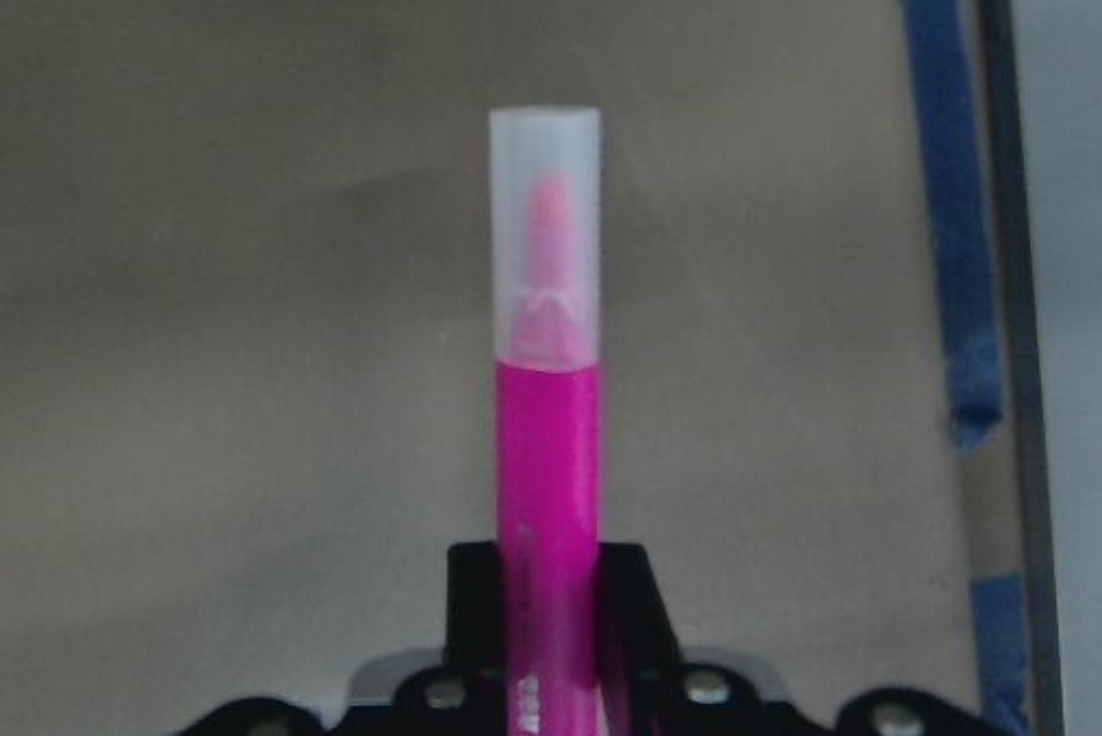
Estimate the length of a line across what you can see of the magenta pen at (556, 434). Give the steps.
True size ≈ 1.4 cm
Opposite edges: (497, 434), (597, 434)
Apparent size = 597 - 497 = 100 px
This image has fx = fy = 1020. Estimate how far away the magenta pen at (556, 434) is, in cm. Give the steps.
Depth = focal length * true size / apparent size = 1020 * 1.4 / 100 = 14.3 cm
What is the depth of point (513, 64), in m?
0.172
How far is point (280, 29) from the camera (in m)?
0.168
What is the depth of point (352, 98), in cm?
17.3
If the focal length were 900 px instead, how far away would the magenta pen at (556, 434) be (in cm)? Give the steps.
Depth = focal length * true size / apparent size = 900 * 1.4 / 100 = 12.6 cm
